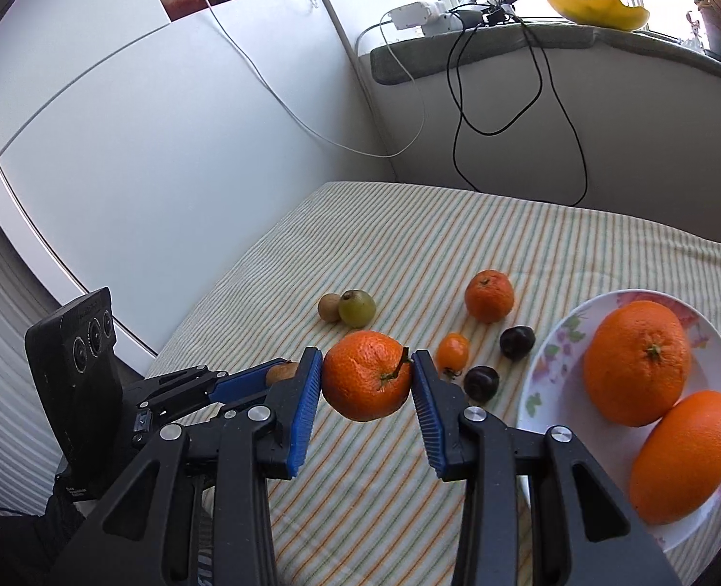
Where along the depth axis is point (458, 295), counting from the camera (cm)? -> About 24.5 centimetres
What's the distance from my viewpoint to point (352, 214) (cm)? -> About 39.8 centimetres
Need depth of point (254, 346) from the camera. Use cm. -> About 29.5 centimetres
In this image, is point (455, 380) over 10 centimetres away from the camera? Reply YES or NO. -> YES
